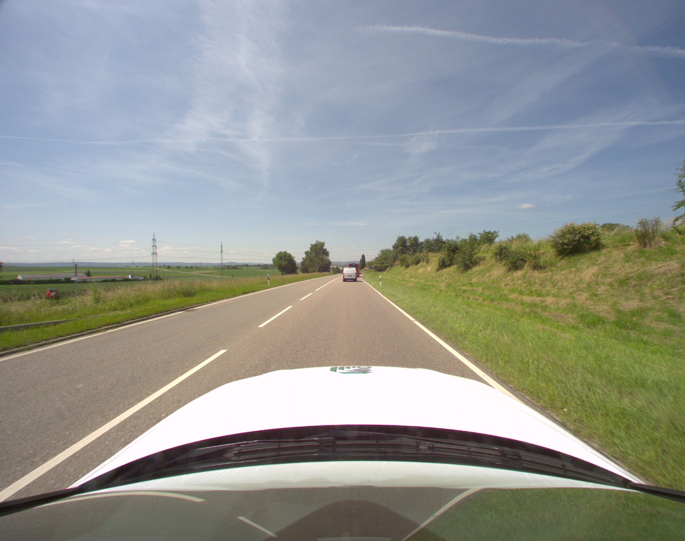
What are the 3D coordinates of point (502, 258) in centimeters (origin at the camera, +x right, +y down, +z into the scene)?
(824, -56, 1360)

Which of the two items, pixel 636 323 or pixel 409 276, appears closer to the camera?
pixel 636 323

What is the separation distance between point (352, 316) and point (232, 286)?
1449cm

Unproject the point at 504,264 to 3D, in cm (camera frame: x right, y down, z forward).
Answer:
(939, -25, 1533)

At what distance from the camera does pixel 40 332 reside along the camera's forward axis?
19.0 ft

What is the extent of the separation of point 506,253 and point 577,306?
6339 millimetres

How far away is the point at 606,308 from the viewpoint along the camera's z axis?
6.96 metres

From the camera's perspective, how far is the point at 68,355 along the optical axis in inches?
186

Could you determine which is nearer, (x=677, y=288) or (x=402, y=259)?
(x=677, y=288)

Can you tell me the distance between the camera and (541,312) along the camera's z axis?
811 cm

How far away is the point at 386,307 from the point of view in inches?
410

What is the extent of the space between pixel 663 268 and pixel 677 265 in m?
0.25

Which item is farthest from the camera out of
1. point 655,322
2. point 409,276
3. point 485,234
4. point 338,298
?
point 485,234

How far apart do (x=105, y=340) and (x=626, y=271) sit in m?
14.2

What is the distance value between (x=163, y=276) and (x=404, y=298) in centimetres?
1181

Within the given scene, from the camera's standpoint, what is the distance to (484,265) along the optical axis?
1746 cm

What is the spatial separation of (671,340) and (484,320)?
323cm

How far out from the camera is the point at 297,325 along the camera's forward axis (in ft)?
23.4

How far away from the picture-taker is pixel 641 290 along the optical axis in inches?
271

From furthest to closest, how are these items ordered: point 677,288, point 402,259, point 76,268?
point 402,259 → point 76,268 → point 677,288

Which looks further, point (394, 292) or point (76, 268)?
point (76, 268)

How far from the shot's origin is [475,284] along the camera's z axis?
1478cm

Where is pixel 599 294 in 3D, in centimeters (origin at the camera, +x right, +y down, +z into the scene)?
(769, 77, 781)
